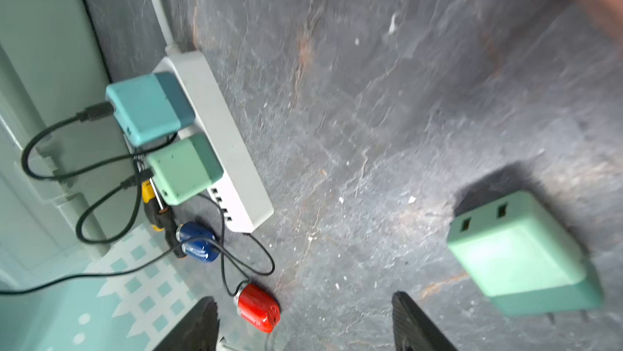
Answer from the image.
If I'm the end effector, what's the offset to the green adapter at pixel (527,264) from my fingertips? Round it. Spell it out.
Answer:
Ten centimetres to the right, zero centimetres up and two centimetres forward.
